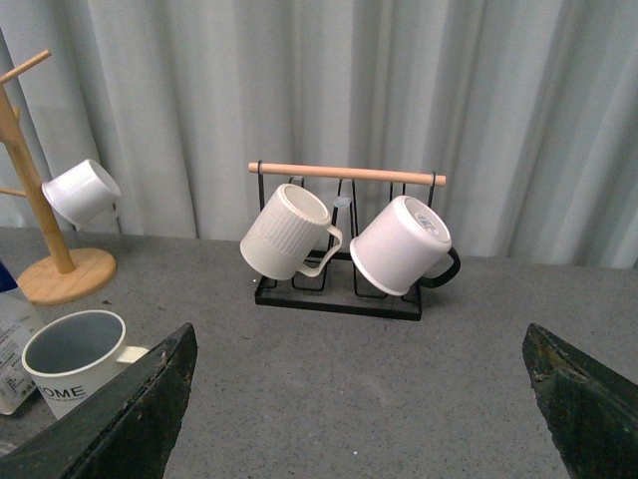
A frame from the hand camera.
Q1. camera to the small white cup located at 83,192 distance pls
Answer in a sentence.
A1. Along the camera's viewing axis, the small white cup located at 83,192 is 51.4 cm out.

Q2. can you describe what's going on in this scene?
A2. a few pale mugs are set out on a dark grey surface in front of a light grey curtain. two of them rest tilted on a black wire rack with a wooden bar, one hangs from a wooden stand on the left, and another with lettering on it sits near the left edge. dark gripper fingers poke in from both lower sides.

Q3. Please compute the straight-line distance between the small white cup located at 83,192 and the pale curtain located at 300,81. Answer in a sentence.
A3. The pale curtain located at 300,81 lies at a distance from the small white cup located at 83,192 of about 33.8 cm.

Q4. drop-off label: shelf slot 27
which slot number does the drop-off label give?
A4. the label gives shelf slot 27.

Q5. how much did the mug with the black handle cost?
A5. i can't tell what it cost from a photo.

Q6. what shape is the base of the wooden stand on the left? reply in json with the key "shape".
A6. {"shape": "round"}

